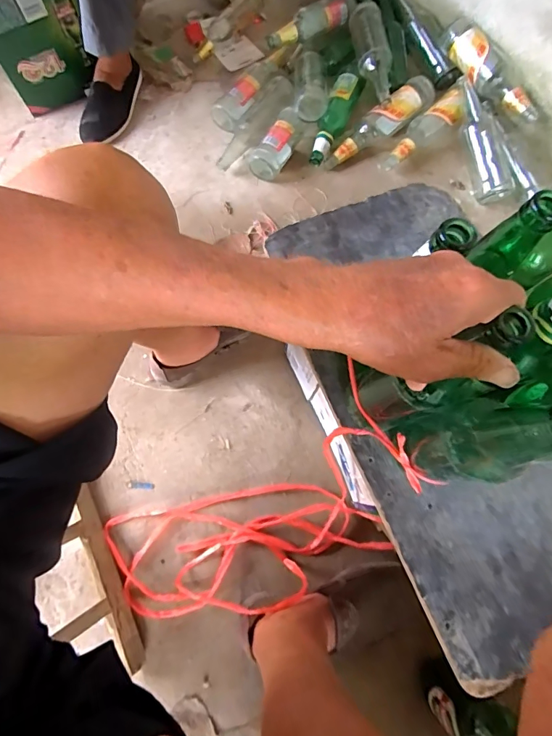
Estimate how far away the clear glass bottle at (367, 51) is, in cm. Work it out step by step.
Edges: (361, 2), (382, 102)
Real span ≈ 22.2 cm
Span in pixels = √((382 − 361)² + (102 − 2)²) = 102 px
Focal length ≈ 420 px
Depth = focal length × real span ÷ span in pixels = 420 × 22.2 ÷ 102 = 91.4 cm
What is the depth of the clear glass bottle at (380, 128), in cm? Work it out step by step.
Edges: (325, 167), (432, 83)
Real span ≈ 29.1 cm
Span in pixels = √((432 − 325)² + (167 − 83)²) = 136 px
Depth = focal length × real span ÷ span in pixels = 420 × 29.1 ÷ 136 = 89.9 cm
